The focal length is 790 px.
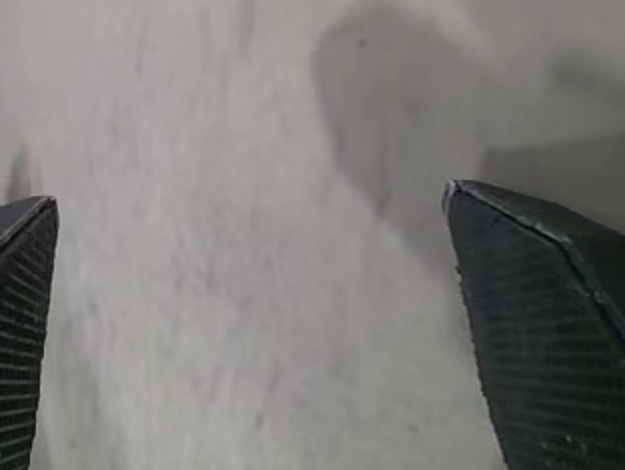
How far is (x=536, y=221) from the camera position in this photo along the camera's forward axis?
0.277ft

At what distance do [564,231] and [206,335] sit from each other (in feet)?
0.379

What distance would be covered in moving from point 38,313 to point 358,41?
6.7 centimetres

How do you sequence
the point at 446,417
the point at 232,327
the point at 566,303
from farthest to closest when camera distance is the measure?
the point at 232,327
the point at 446,417
the point at 566,303

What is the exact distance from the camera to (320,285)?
0.456 feet

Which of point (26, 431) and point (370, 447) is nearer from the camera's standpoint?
point (26, 431)

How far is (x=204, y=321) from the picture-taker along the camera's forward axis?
185 mm

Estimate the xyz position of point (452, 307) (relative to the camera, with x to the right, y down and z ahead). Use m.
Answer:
(0.018, 0.009, 0.110)

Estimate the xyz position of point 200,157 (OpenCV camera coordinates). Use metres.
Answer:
(-0.026, -0.018, 0.185)

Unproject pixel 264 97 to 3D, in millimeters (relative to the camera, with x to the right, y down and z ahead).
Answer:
(-9, -27, 154)

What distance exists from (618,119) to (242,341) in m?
0.097

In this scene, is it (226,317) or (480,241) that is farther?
(226,317)

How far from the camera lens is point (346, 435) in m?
0.132

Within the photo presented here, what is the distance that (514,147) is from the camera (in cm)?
10.2

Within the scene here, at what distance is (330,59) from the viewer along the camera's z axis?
13.3cm

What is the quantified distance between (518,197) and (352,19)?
4.8 cm

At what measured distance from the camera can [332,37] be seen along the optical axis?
0.132 meters

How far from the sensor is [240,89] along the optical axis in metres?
0.165

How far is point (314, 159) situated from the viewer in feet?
0.456

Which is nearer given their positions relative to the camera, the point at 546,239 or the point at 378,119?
the point at 546,239

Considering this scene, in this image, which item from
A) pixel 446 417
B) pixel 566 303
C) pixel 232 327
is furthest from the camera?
pixel 232 327

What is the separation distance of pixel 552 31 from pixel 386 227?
39mm

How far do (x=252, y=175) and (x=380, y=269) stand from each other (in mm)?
47
